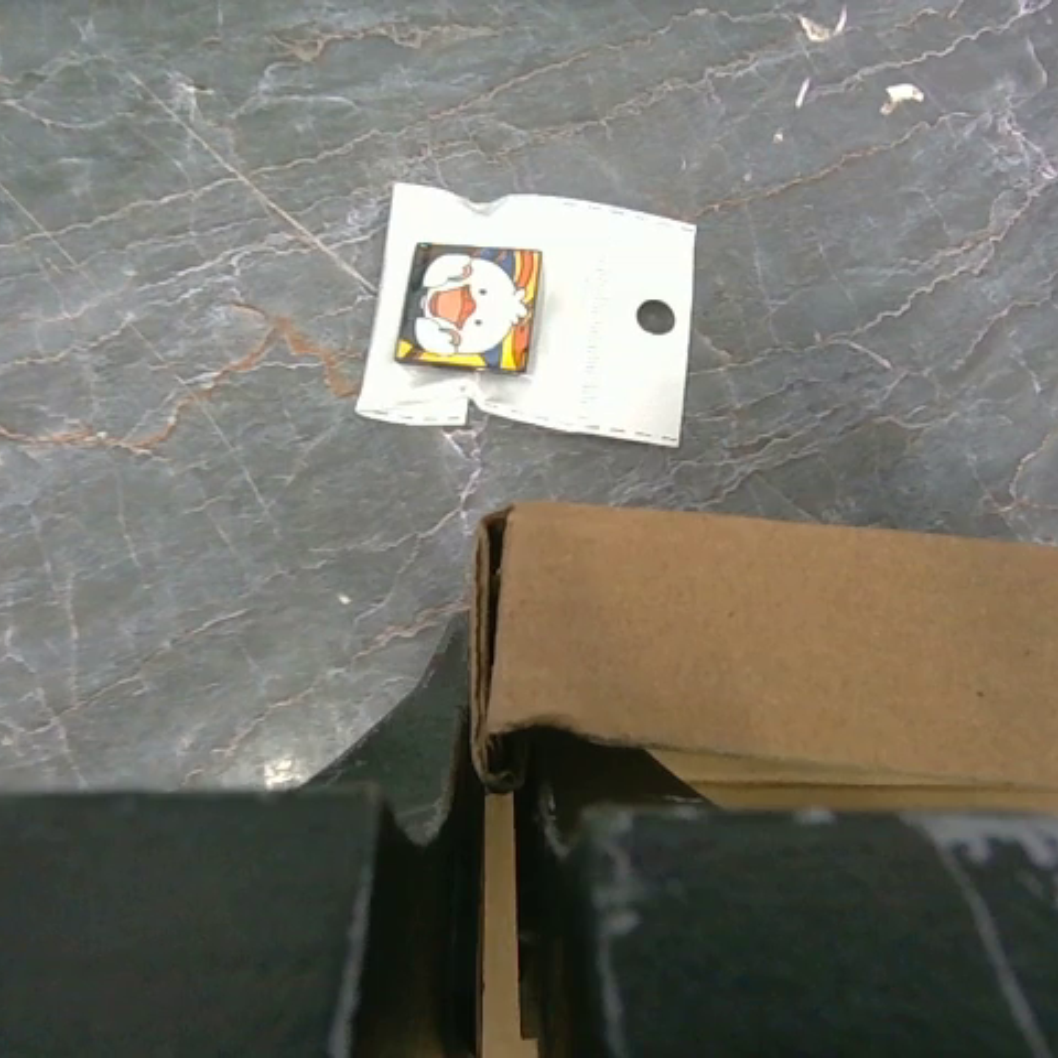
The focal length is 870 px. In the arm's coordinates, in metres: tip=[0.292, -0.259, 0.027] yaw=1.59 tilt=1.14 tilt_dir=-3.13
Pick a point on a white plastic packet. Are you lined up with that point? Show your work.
White plastic packet: at (607, 364)
Where the gripper would land if it went straight down: (501, 655)
Offset right in the picture ≈ 0.020 m
Offset up in the picture ≈ 0.056 m
Picture right, in the arm's axes = (cos(yaw), sin(yaw)) = (cos(1.59), sin(1.59)) = (-0.019, 1.000)
Picture up, in the arm's axes = (-sin(yaw), cos(yaw)) = (-1.000, -0.019)
Move = offset right × picture right + offset up × picture up = 0.020 × (-0.019, 1.000) + 0.056 × (-1.000, -0.019) = (-0.056, 0.019) m
Target = tip + move = (0.292, -0.259) + (-0.056, 0.019) = (0.236, -0.240) m
Distance to move = √((-0.056)² + 0.019²) = 0.059 m
Lined up (within 0.02 m)? 0.059 ≥ 0.02, so no
